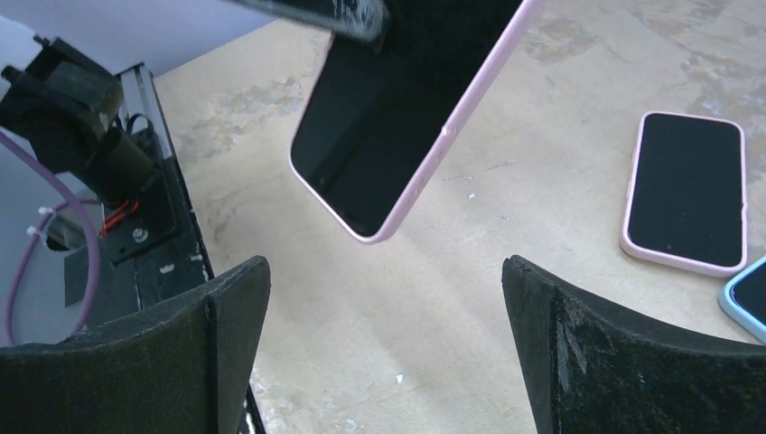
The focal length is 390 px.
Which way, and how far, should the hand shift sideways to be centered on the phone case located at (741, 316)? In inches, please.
Close to 8.6 inches right.
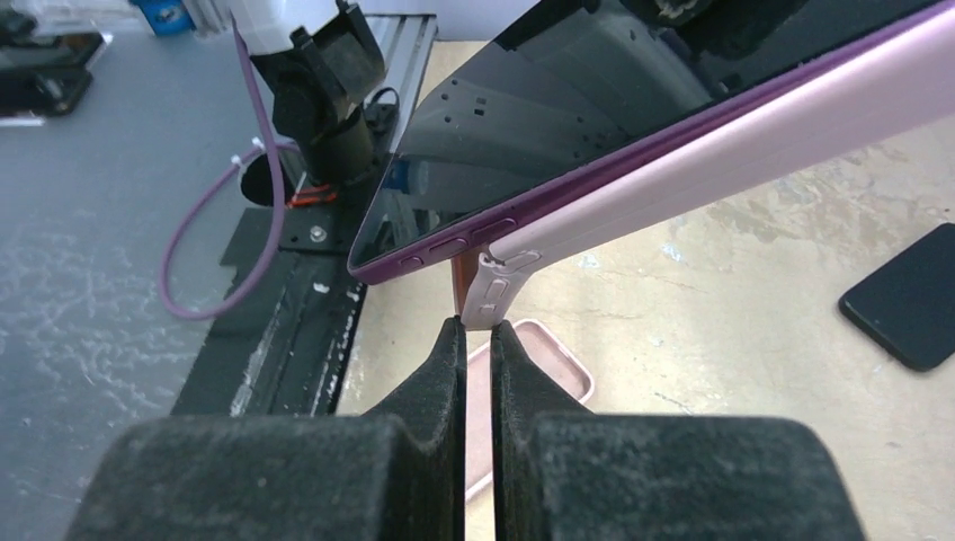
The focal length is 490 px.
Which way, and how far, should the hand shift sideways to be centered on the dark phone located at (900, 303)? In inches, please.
Close to 12.0 inches right.
